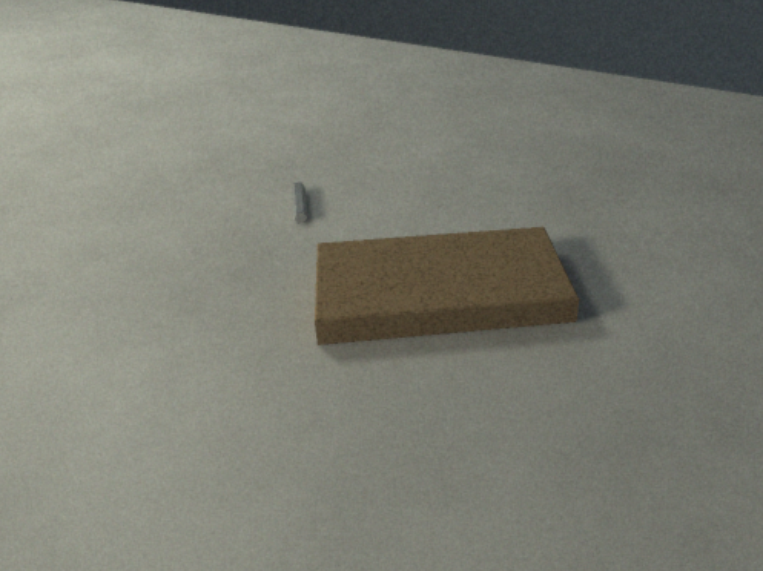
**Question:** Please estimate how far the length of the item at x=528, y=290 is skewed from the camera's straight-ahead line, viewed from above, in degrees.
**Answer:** 89°

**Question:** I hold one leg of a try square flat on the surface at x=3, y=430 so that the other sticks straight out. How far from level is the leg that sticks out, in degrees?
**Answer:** 90°

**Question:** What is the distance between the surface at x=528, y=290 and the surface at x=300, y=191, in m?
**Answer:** 0.145 meters

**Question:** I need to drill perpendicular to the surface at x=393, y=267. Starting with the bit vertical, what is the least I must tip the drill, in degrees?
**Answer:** 0°

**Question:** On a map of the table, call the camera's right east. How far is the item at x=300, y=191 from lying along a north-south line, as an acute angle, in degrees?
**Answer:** 6°

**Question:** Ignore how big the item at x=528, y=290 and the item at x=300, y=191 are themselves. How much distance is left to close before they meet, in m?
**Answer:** 0.040 meters

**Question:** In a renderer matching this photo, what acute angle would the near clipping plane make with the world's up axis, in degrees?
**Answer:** 36°

